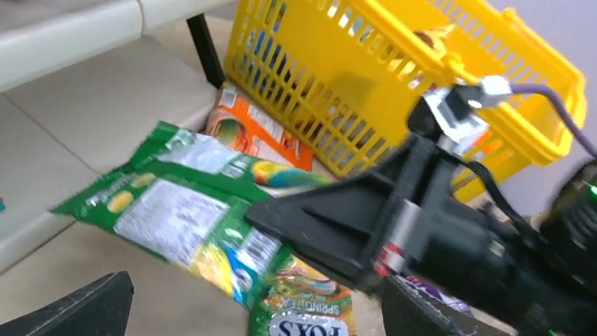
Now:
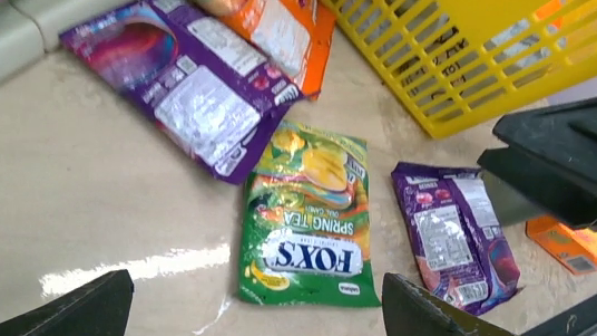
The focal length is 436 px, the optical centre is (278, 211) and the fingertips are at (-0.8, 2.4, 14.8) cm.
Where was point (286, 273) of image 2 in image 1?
out of view
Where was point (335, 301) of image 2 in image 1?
out of view
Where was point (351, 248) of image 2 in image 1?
[338, 325]
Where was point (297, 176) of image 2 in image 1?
[291, 271]
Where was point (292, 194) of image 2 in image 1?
[287, 285]
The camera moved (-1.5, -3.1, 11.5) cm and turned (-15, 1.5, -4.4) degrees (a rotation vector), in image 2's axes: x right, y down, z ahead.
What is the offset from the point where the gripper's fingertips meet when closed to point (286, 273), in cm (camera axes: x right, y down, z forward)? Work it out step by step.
In image 1: out of view, so can't triangulate
Depth by eye: about 34.6 cm
Right of the camera = (x - centre x) * depth / focal length = (286 - 278) * 34.6 / 436 = 0.6 cm
Down from the camera = (y - centre y) * depth / focal length = (273 - 211) * 34.6 / 436 = 4.9 cm
From the fingertips = (right, down, depth) - fingertips = (0.6, 4.9, 34.6) - (-0.8, 2.4, 14.8) = (1.4, 2.5, 19.8) cm
Between the fingers? no
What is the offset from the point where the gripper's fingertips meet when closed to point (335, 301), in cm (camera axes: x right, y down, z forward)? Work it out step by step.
In image 1: out of view, so can't triangulate
Depth by eye: about 36.0 cm
Right of the camera = (x - centre x) * depth / focal length = (335 - 278) * 36.0 / 436 = 4.7 cm
Down from the camera = (y - centre y) * depth / focal length = (301 - 211) * 36.0 / 436 = 7.4 cm
From the fingertips = (right, down, depth) - fingertips = (4.7, 7.4, 36.0) - (-0.8, 2.4, 14.8) = (5.5, 5.0, 21.2) cm
Between the fingers? no
